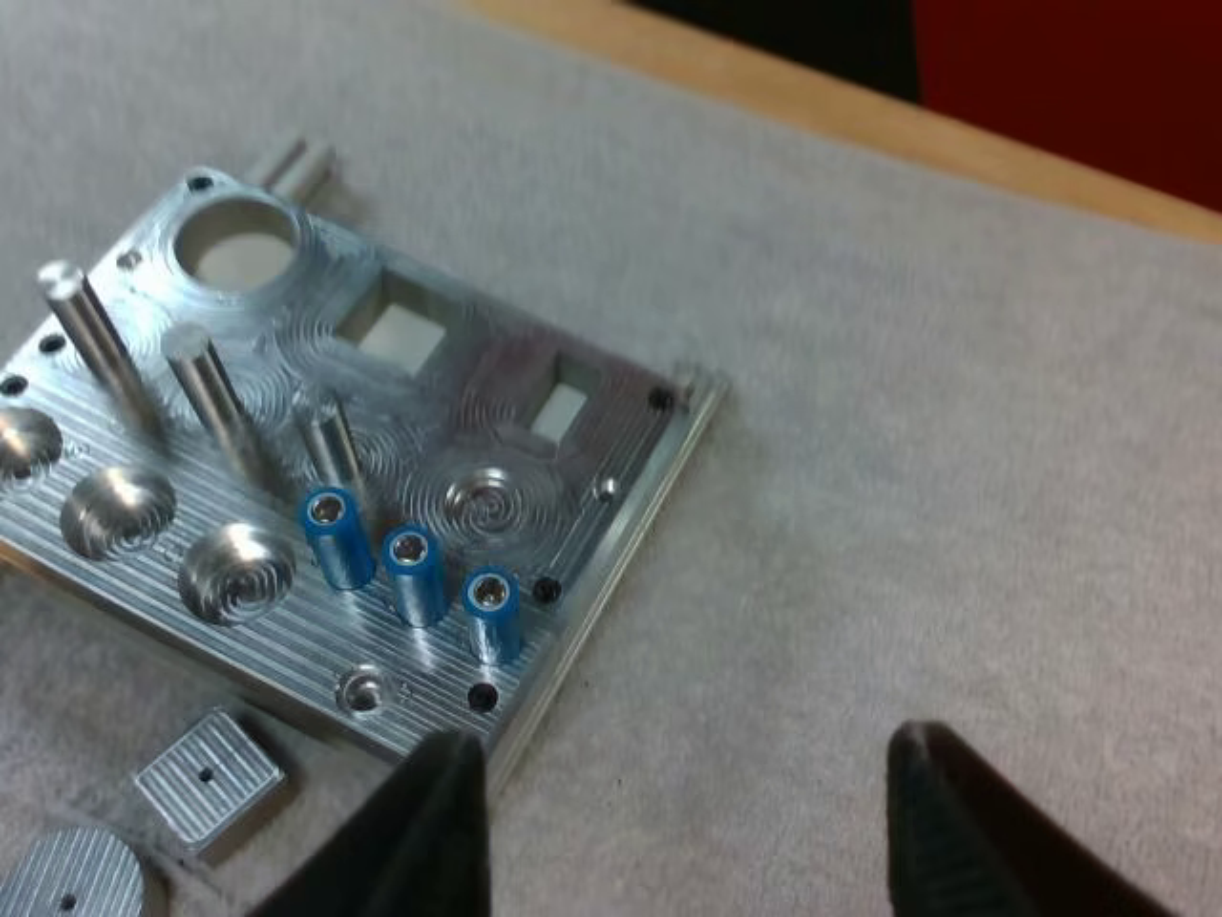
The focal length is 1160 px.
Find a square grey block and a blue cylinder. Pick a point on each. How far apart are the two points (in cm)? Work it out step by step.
Square grey block: pixel (214, 774), depth: about 41.8 cm
Blue cylinder: pixel (329, 514), depth: about 39.8 cm
Offset in the image plane: about 10.4 cm
Depth offset = 41.8 - 39.8 = 2.0 cm
Total distance = sqrt(offset in the image plane^2 + depth offset^2) = sqrt(10.4^2 + 2.0^2) = 10.6 cm
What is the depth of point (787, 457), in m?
0.528
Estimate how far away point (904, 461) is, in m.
0.530
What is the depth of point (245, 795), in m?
0.415
